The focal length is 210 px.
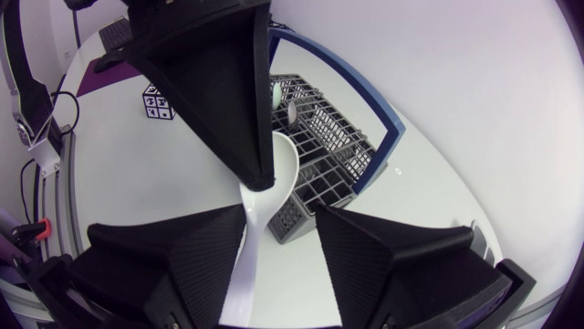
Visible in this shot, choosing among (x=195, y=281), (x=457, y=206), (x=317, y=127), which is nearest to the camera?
(x=195, y=281)

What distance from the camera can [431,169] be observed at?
47.2 centimetres

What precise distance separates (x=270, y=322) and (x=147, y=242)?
242 mm

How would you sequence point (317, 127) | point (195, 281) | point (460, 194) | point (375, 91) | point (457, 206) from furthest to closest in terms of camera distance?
point (460, 194), point (457, 206), point (317, 127), point (375, 91), point (195, 281)

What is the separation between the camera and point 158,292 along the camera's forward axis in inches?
1.54

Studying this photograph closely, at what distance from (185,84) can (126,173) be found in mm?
306

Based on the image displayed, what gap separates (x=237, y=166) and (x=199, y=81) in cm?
4.1

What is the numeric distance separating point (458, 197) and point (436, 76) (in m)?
0.370

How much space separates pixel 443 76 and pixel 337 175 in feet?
1.809

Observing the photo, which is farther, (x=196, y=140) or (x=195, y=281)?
(x=196, y=140)

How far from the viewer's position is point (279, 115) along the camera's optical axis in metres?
0.263

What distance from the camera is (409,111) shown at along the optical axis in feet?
1.977

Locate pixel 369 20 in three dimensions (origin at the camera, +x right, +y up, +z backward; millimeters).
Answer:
(299, 467, -573)

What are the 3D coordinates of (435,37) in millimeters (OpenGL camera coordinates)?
(455, 347, -422)

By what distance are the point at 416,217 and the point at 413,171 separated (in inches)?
5.24

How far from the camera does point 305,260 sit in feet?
0.877

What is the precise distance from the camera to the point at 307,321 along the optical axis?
20.9 cm

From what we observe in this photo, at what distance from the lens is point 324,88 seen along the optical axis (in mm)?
577

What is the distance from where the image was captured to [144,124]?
34.5 centimetres

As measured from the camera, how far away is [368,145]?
26.9 cm

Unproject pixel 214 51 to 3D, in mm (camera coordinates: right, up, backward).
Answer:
(-30, 45, -79)

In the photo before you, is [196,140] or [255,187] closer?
[255,187]

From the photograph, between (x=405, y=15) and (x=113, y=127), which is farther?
(x=405, y=15)
